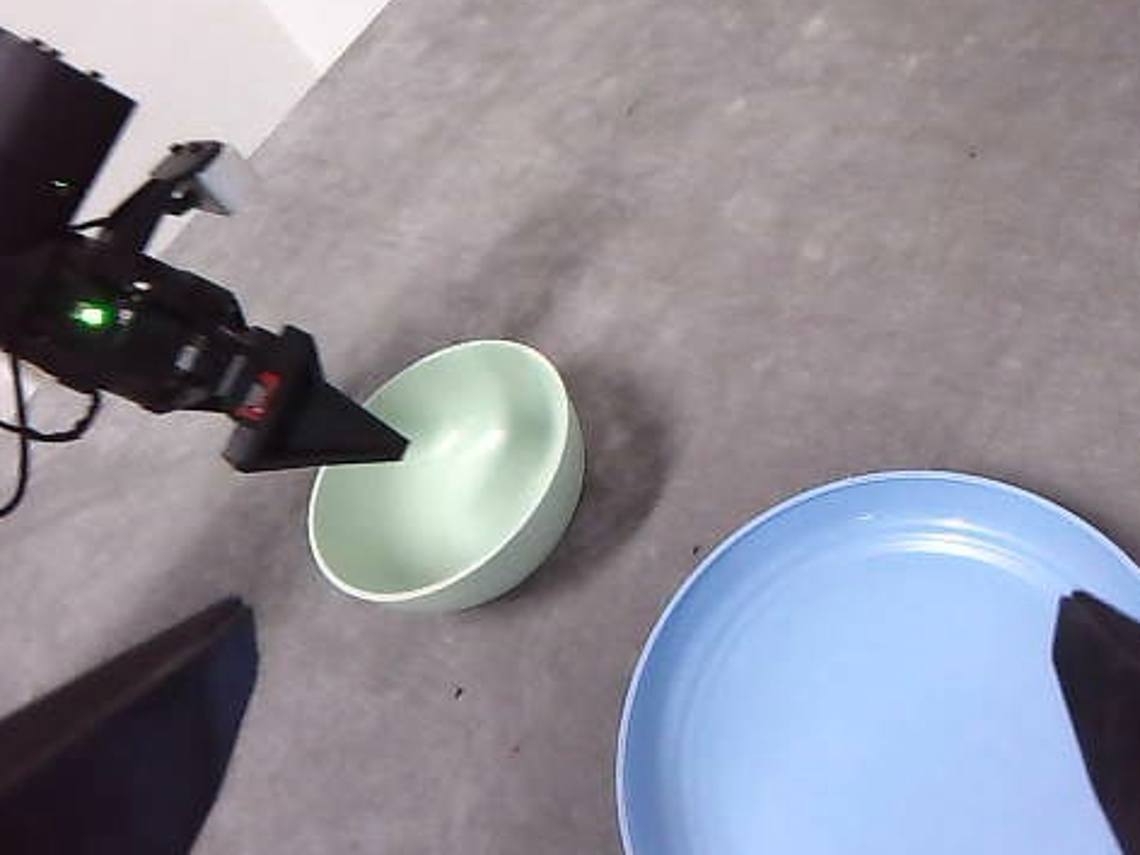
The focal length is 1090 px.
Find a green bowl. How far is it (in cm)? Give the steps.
Position in the image: (445, 527)
Edges: (375, 600), (540, 353)
Span in the image = √((540 - 375)² + (600 - 353)²) = 297 px
Physical span ≈ 13.5 cm
Depth = focal length × physical span / span in the image = 1090 × 13.5 / 297 = 49.5 cm
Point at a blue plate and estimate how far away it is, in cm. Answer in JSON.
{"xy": [853, 771], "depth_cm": 38.4}
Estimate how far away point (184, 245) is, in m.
0.814
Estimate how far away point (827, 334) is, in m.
0.508
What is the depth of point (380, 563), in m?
0.517
